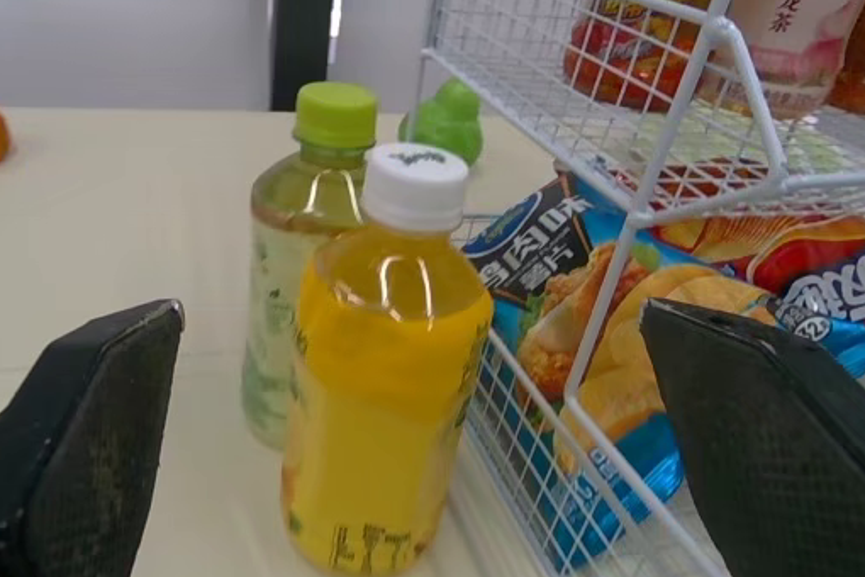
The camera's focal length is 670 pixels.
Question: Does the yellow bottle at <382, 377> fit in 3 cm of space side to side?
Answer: No

